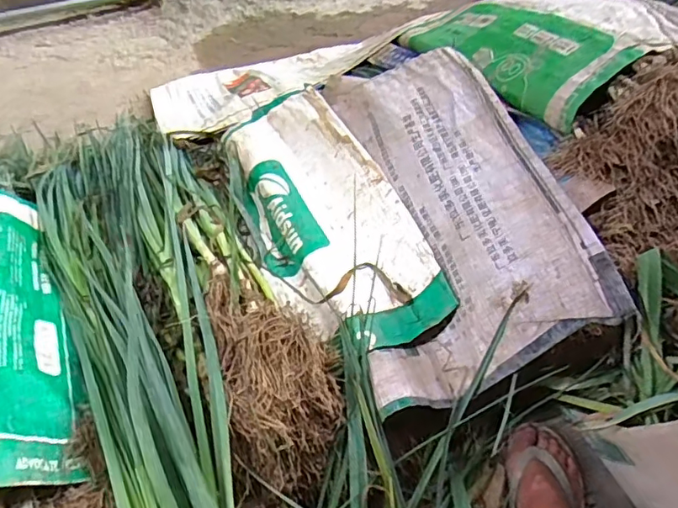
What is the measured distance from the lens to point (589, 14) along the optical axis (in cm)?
79.6

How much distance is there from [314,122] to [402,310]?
15.75 inches

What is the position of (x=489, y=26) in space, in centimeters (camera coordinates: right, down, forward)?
(25.2, -38.2, 88.8)

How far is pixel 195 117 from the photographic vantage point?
1.26 meters

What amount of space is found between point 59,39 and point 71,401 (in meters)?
1.39

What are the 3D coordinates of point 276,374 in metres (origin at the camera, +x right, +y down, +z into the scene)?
(-0.070, 0.135, 0.590)

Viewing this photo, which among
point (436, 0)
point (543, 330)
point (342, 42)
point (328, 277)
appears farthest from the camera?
point (436, 0)

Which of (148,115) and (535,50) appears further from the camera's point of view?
(148,115)

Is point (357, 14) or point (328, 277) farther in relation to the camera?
point (357, 14)

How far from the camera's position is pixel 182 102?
1345 millimetres

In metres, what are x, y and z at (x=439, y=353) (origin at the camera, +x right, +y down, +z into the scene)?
(0.132, 0.131, 0.694)

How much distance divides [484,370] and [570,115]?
34.1 centimetres

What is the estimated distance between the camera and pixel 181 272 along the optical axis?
723mm

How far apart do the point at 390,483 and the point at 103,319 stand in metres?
0.43

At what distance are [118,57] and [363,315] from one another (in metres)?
1.31

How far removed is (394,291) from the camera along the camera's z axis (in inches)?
28.93

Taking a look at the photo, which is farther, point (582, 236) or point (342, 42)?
point (342, 42)

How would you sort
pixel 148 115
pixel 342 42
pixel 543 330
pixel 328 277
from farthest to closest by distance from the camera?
pixel 342 42 → pixel 148 115 → pixel 328 277 → pixel 543 330

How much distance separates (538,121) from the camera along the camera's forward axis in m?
0.73

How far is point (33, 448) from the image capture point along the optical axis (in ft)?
1.88

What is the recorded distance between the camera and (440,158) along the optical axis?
743mm

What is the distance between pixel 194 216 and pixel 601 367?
0.61 meters

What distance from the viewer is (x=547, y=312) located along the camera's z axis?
1.962 feet
